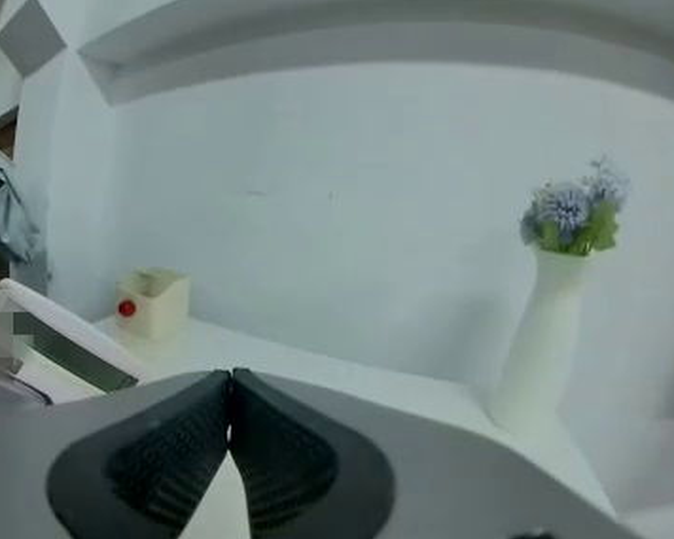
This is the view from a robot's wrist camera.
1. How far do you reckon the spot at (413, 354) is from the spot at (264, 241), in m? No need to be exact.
0.40 meters
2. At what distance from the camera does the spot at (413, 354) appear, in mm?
603 millimeters
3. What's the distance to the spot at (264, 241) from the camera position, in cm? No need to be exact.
62 centimeters
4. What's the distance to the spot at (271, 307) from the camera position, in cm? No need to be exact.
64 centimeters
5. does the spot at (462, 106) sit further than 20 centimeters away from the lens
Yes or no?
Yes
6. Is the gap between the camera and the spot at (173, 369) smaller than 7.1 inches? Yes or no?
No
